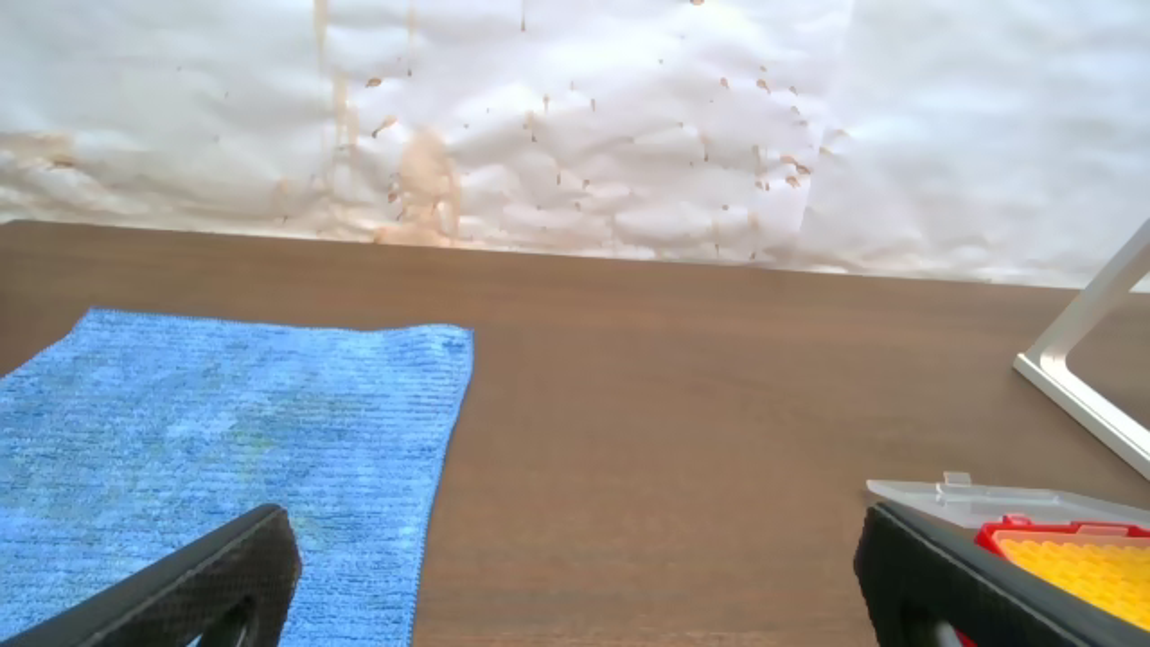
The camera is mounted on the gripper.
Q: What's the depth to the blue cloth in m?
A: 0.337
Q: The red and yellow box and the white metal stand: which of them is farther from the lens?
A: white metal stand
